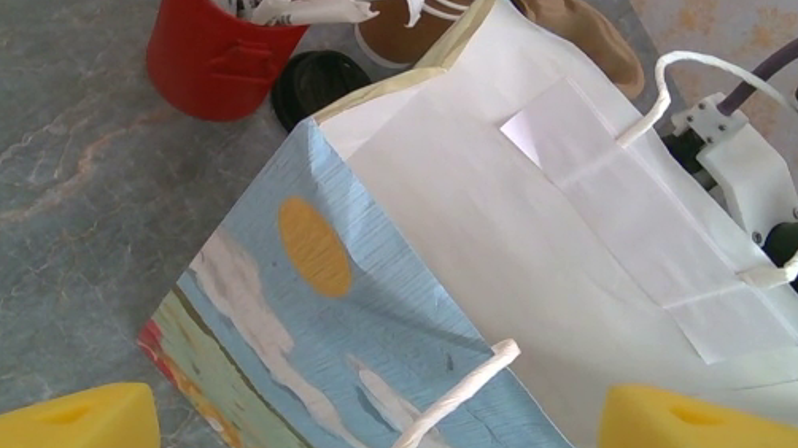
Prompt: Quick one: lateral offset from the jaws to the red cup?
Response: 9.9 centimeters to the left

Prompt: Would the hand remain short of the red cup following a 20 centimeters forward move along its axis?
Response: Yes

